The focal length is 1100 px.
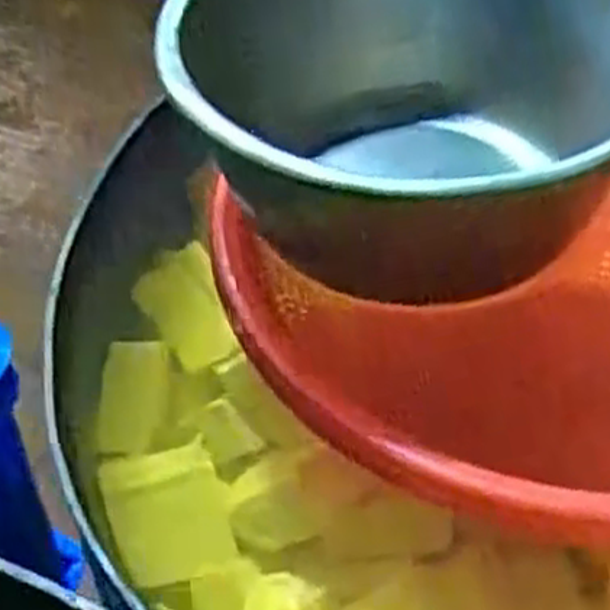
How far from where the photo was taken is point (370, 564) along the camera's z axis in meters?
0.433

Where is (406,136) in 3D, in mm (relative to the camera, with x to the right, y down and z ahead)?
(47, -78, 510)

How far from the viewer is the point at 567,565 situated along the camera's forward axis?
16.98 inches

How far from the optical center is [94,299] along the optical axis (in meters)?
0.534

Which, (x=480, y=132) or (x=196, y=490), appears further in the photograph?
(x=480, y=132)

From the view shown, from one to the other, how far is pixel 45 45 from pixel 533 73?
6.898 ft

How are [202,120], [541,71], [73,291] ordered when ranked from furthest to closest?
[73,291] > [541,71] > [202,120]

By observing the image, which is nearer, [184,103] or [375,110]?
[184,103]

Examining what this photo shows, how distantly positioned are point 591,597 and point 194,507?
162 millimetres

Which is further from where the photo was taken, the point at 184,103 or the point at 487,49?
the point at 487,49

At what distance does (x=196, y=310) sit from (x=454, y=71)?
0.159m

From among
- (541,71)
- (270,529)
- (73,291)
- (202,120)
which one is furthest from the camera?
(73,291)

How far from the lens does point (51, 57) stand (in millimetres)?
2439

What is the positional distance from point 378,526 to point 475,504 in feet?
0.258

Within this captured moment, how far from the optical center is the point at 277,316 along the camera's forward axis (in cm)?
48.6

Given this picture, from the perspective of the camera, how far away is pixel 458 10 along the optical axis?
0.487m

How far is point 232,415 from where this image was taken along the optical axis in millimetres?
460

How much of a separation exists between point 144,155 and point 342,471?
0.560 ft

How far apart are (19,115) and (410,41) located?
1864 millimetres

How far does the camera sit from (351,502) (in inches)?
17.20

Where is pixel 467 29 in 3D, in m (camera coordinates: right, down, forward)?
(0.071, -0.121, 0.482)

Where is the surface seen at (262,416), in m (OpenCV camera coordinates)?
(-0.017, 0.046, 0.448)

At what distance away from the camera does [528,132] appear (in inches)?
19.68
